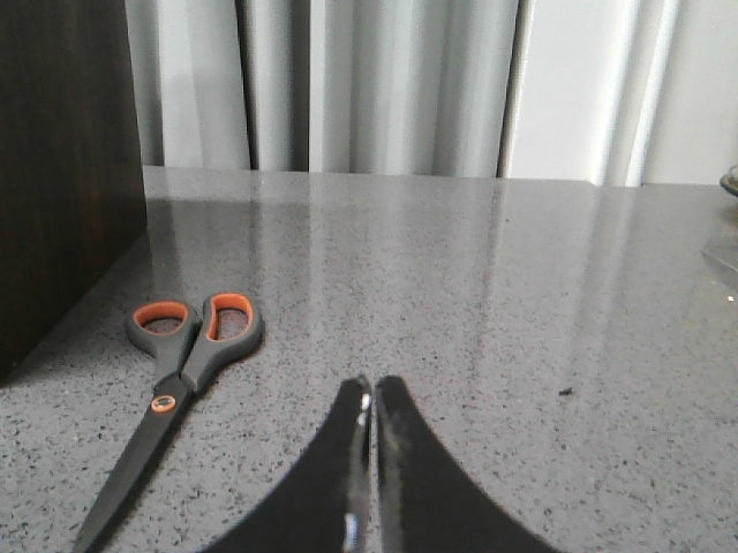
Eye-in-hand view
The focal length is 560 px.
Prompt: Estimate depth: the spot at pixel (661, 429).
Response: 28 cm.

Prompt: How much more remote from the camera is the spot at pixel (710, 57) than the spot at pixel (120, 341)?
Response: 39 cm.

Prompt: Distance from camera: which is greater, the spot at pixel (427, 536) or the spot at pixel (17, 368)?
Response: The spot at pixel (17, 368).

